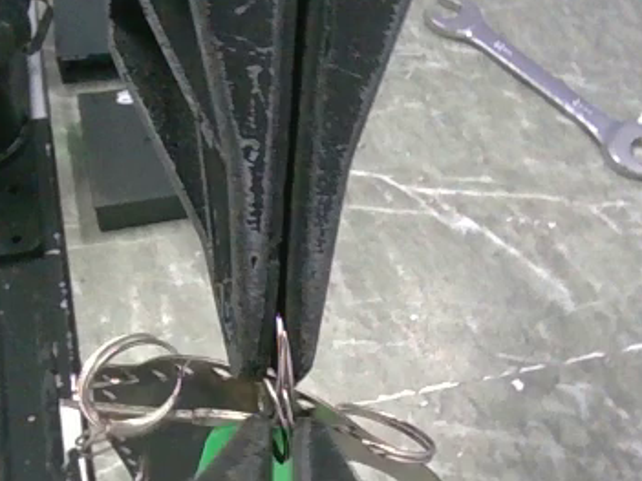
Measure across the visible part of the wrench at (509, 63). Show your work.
Actual size ~ 19.4 cm
Edge pixels: (430, 9), (633, 147)
Size in the image = sqrt((633 - 430)**2 + (147 - 9)**2) = 245 px
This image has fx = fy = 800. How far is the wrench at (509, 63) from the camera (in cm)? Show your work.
Depth = focal length * actual size / size in the image = 800 * 19.4 / 245 = 63.3 cm
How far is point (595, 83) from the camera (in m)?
0.614
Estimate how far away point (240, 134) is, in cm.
12.1
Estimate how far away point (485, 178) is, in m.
0.561
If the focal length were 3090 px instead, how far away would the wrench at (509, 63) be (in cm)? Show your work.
Depth = focal length * actual size / size in the image = 3090 * 19.4 / 245 = 244.7 cm
